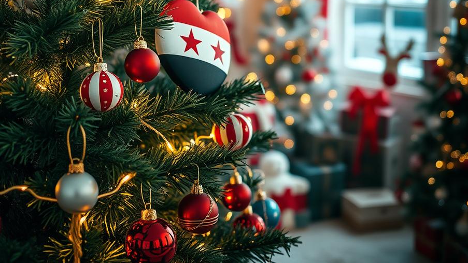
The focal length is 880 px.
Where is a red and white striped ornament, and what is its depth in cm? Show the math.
Location: (101, 89)
Edges: (100, 63), (102, 112)
Span in pixels = sqrt((102 - 100)^2 + (112 - 63)^2) = 49 px
Physical span ≈ 6.9 cm
Distance = focal length * physical span / span in pixels = 880 * 6.9 / 49 = 123.9 cm
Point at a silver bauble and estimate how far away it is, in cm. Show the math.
Location: (76, 190)
Edges: (75, 213), (79, 163)
Span in pixels = sqrt((79 - 75)^2 + (213 - 163)^2) = 50 px
Physical span ≈ 6.5 cm
Distance = focal length * physical span / span in pixels = 880 * 6.5 / 50 = 114.4 cm
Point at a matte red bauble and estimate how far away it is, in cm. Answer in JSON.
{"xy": [150, 242], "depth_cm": 122.8}
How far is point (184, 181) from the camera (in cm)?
133.7
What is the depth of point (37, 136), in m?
1.219
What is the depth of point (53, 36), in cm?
121.1
